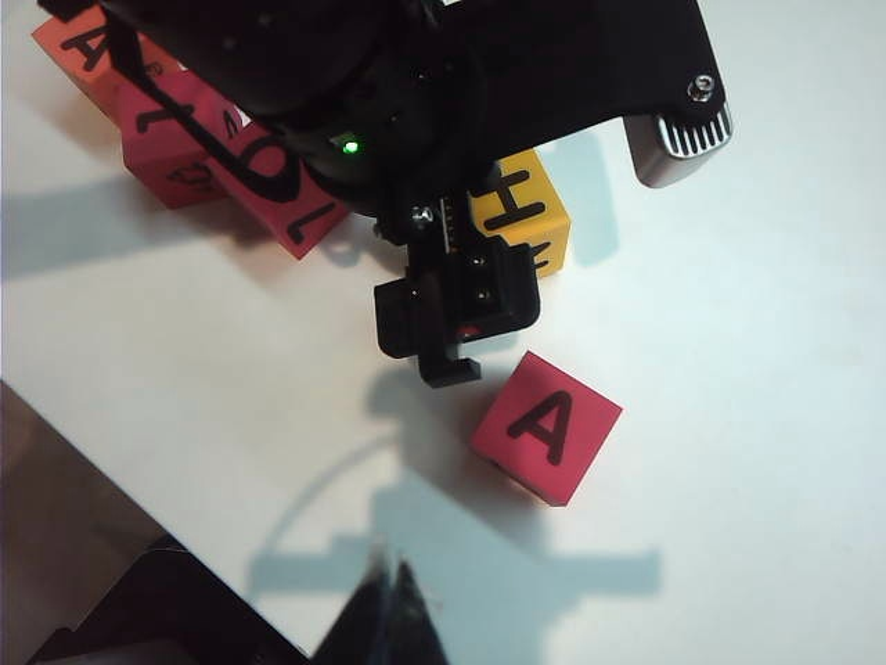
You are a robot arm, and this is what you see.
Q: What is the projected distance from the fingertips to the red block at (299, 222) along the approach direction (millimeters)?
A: Approximately 245 mm
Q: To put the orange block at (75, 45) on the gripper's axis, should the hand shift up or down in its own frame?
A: Up
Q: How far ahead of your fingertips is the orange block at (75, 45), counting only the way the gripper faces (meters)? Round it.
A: Approximately 0.31 m
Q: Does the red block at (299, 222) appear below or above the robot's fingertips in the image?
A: Above
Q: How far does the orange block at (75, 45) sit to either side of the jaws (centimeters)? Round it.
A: Left 20 cm
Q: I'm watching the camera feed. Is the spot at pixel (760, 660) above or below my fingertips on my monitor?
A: Below
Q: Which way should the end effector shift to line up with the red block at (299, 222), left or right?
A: Left
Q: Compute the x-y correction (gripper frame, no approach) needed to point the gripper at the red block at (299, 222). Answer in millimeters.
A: Left 75 mm and down 42 mm
